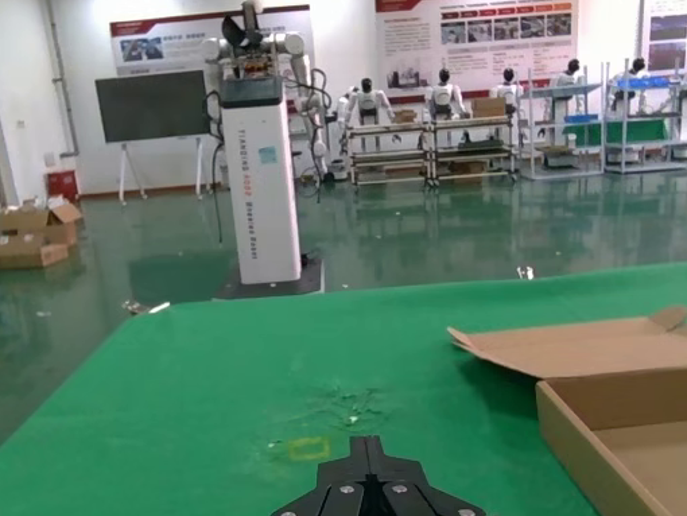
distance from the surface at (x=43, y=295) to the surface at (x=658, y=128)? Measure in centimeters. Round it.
608 centimeters
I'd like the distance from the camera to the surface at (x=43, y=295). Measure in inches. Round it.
140 inches
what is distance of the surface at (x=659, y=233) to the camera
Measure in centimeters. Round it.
377 centimeters
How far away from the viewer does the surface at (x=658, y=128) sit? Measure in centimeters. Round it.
572 centimeters
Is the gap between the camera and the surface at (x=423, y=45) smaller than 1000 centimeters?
yes
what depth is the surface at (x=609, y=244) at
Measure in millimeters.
3601 millimeters
